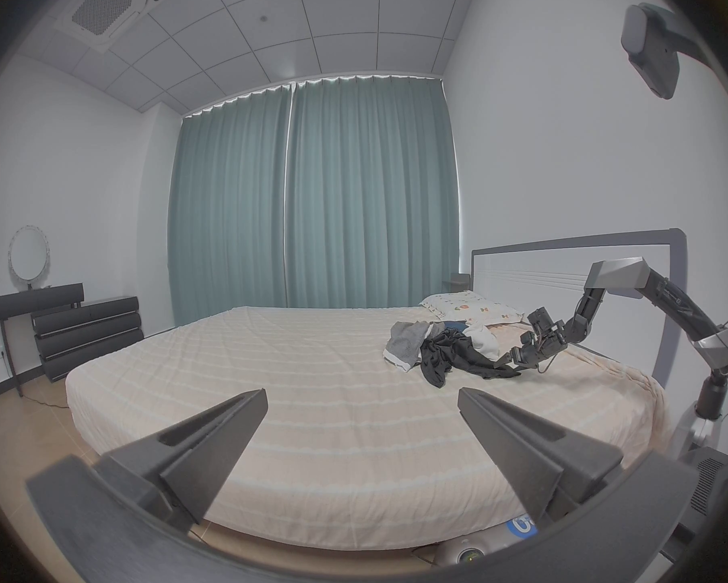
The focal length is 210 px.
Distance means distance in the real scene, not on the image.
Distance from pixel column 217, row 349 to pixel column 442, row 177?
2.24 m.
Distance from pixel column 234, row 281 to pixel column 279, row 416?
2.02 m.
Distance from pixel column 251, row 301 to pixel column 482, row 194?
2.35 m.
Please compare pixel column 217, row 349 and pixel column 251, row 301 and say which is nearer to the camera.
Pixel column 217, row 349.
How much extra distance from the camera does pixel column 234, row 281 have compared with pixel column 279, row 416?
1.59 m.
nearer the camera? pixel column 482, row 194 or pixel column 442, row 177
Pixel column 482, row 194.
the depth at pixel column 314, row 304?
2.01 m.
